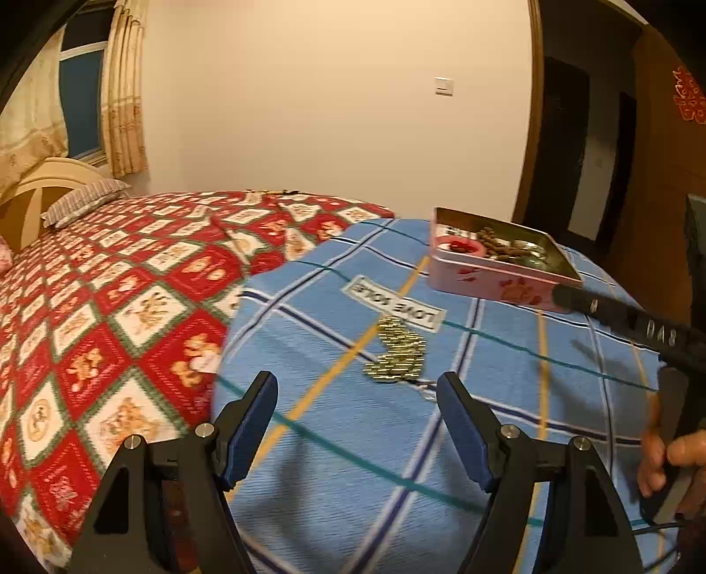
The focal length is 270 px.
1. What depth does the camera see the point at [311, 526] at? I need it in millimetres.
98 mm.
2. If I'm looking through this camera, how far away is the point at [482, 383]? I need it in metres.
0.187 m.
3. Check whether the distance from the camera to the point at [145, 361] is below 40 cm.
Yes.
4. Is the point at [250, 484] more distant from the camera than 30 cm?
No.
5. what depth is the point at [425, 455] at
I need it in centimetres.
13.7 cm.
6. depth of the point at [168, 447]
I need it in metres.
0.065 m.
